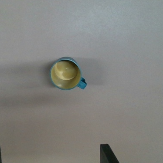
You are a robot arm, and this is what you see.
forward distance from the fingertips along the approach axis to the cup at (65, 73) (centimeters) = 37.3
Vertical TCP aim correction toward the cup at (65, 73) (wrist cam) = up
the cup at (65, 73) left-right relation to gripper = right
